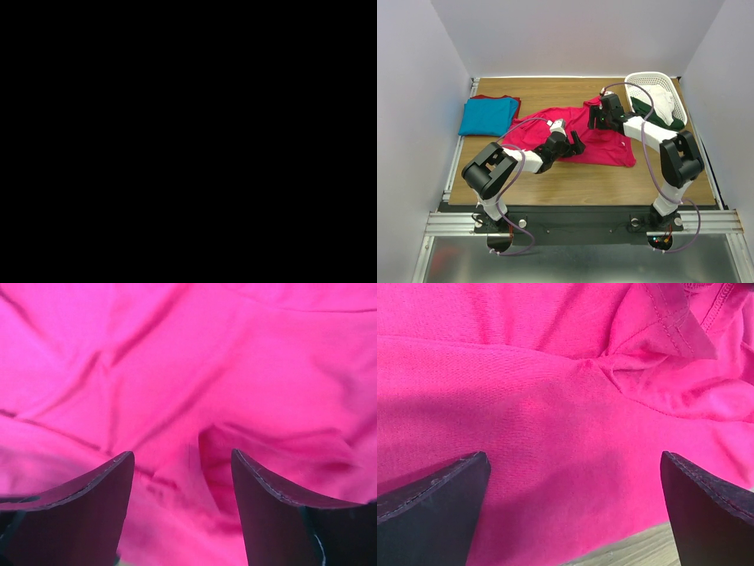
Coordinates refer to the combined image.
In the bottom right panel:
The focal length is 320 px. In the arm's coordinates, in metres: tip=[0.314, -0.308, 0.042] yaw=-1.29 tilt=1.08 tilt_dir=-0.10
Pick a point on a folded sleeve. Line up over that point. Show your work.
Folded sleeve: at (665, 313)
Where the gripper would land: (549, 458)
Offset right in the image: about 0.059 m
Offset up in the image: about 0.082 m
Image right, in the arm's axes = (cos(yaw), sin(yaw)) = (cos(-1.29), sin(-1.29)) = (0.277, -0.961)
Image up, in the arm's axes = (-sin(yaw), cos(yaw)) = (0.961, 0.277)
Move = offset right * image right + offset up * image up = 0.059 * (0.277, -0.961) + 0.082 * (0.961, 0.277) = (0.095, -0.034) m
Goal = tip + move = (0.314, -0.308) + (0.095, -0.034) = (0.409, -0.342) m
Distance to move = sqrt(0.095^2 + (-0.034)^2) = 0.101 m
Lined up already (within 0.02 m)? 0.101 >= 0.02, so no
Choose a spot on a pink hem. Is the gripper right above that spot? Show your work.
Pink hem: at (526, 386)
Where the gripper would land: (549, 458)
Offset right in the image: about -0.014 m
Offset up in the image: about 0.036 m
Image right, in the arm's axes = (cos(yaw), sin(yaw)) = (cos(-1.29), sin(-1.29)) = (0.277, -0.961)
Image up, in the arm's axes = (-sin(yaw), cos(yaw)) = (0.961, 0.277)
Move = offset right * image right + offset up * image up = -0.014 * (0.277, -0.961) + 0.036 * (0.961, 0.277) = (0.031, 0.023) m
Goal = tip + move = (0.314, -0.308) + (0.031, 0.023) = (0.345, -0.285) m
Distance to move = sqrt(0.031^2 + 0.023^2) = 0.039 m
Lined up (within 0.02 m)? 0.039 >= 0.02, so no
